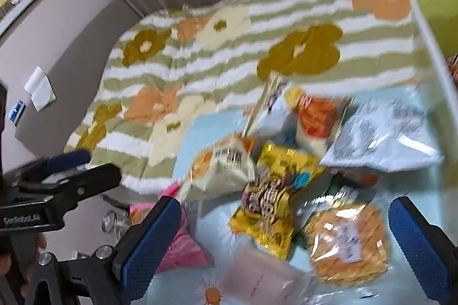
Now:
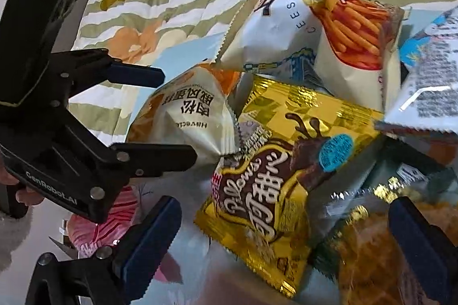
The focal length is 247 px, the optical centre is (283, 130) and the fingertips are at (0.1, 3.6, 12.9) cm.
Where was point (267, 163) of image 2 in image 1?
[270, 185]
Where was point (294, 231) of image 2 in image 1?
[284, 216]
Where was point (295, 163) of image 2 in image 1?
[283, 184]
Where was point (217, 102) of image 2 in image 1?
[244, 156]
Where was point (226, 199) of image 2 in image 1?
[250, 203]
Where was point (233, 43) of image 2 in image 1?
[253, 126]
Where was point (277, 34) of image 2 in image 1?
[275, 121]
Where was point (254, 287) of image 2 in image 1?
[262, 255]
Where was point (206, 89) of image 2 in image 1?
[238, 149]
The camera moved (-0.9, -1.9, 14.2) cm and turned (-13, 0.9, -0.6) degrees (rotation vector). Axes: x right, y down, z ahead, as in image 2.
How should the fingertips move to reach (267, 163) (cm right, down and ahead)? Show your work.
Same point in image 1: (270, 185)
Lens distortion: small
With the camera's turn undone = (270, 185) rotated by (13, -0.9, 0.6) degrees = (266, 128)
Parallax in y = 128 - 163 = -35 px
Pixels from centre = 128 - 130 = -2 px
Depth = (focal length * move down - pixels from centre * move ahead) / parallax = (247 * (-1.9) - (-2) * 14.2) / (-35) = (-469.3 - (-28.4)) / (-35) = -440.9 / (-35) = 12.6 cm
Right of the camera = (x - centre x) * depth / focal length = (267 - 283) * 12.6 / 247 = -0.8 cm
Down from the camera = (y - centre y) * depth / focal length = (163 - 130) * 12.6 / 247 = 1.7 cm
From the fingertips = (right, down, depth) - fingertips = (-0.8, 1.7, 12.6) - (0.1, 3.6, 12.9) = (-0.9, -1.9, -0.3) cm
Between the fingers? no
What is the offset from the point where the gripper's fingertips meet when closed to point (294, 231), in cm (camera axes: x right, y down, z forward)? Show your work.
Same point in image 1: (284, 216)
Lens distortion: small
With the camera's turn undone = (284, 216) rotated by (13, -0.9, 0.6) degrees = (280, 157)
Parallax in y = 157 - 231 = -74 px
Pixels from centre = 157 - 130 = 27 px
Depth = (focal length * move down - pixels from centre * move ahead) / parallax = (247 * (-1.9) - 27 * 14.2) / (-74) = (-469.3 - 383.4) / (-74) = -852.7 / (-74) = 11.5 cm
Right of the camera: about 0.6 cm
Down from the camera: about 5.0 cm
From the fingertips = (right, down, depth) - fingertips = (0.6, 5.0, 11.5) - (0.1, 3.6, 12.9) = (0.5, 1.4, -1.4) cm
Between the fingers? yes
